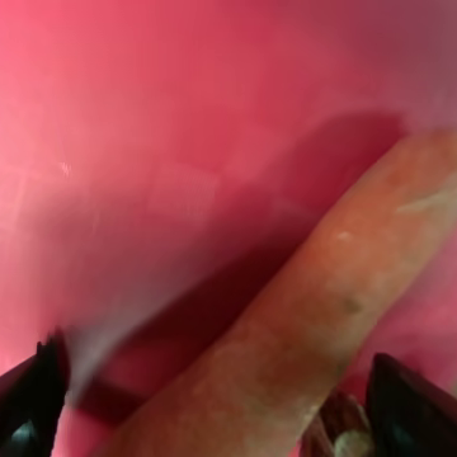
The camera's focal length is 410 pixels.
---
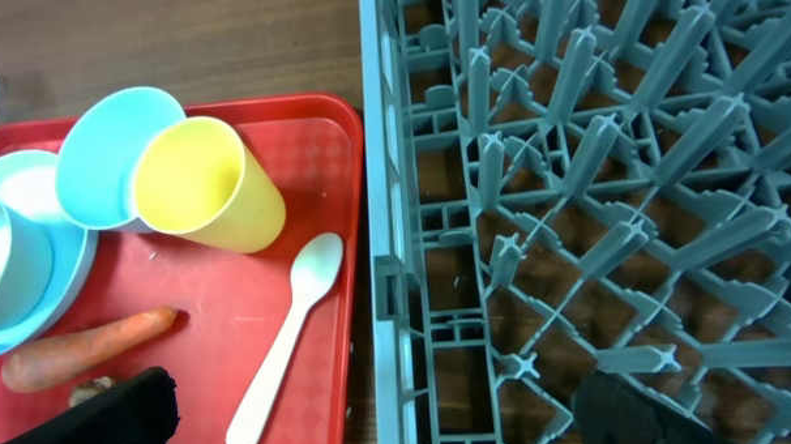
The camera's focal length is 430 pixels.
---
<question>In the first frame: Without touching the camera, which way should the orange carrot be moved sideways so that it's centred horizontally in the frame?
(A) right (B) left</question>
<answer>(B)</answer>
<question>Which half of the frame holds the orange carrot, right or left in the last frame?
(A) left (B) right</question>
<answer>(A)</answer>
